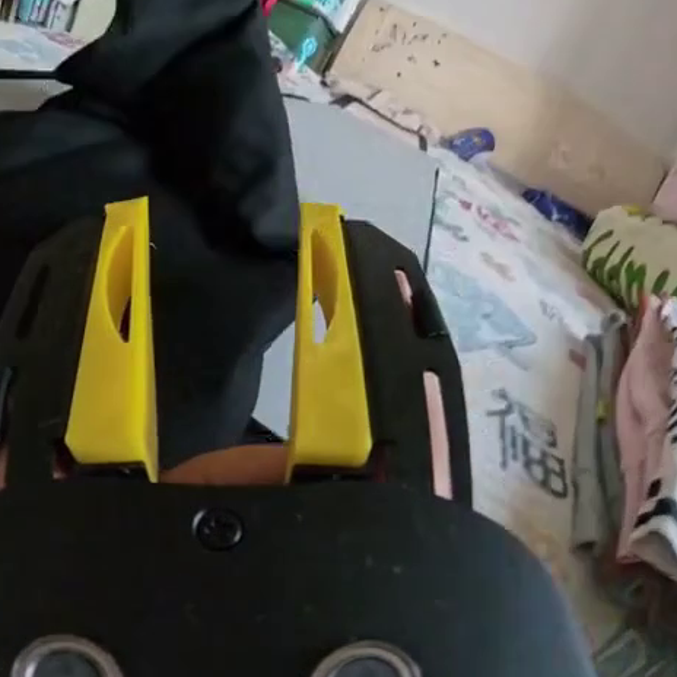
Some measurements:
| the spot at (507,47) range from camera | 2.79 m |
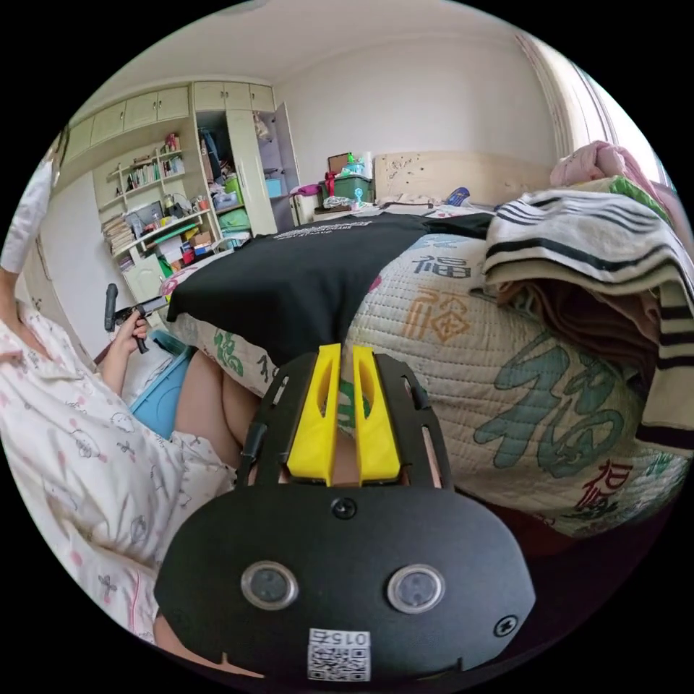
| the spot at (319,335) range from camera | 0.35 m |
